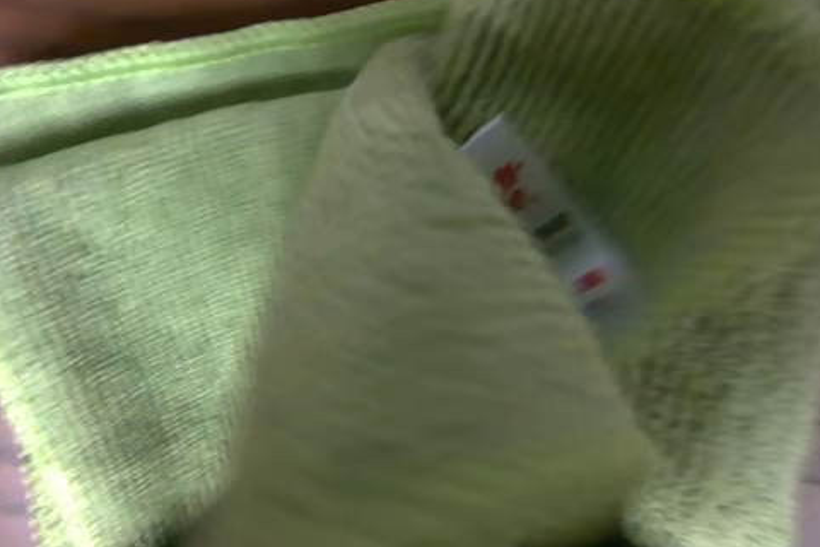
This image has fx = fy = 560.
The cloth at (105, 327) lies roughly 5.6 centimetres from the fingertips.
